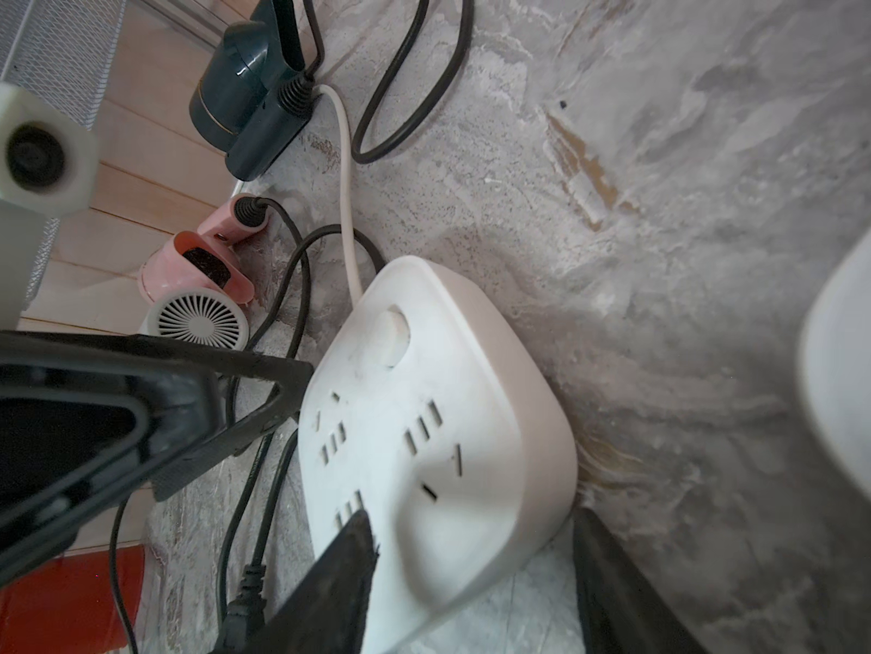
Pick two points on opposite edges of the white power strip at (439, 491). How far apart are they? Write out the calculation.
Physical size ≈ 10.2 cm
Opposite edges: (345, 322), (492, 584)
Size in the image = sqrt((492 - 345)^2 + (584 - 322)^2) = 300 px
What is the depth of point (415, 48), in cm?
21.3
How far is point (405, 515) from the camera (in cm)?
10.6
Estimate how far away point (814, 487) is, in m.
0.071
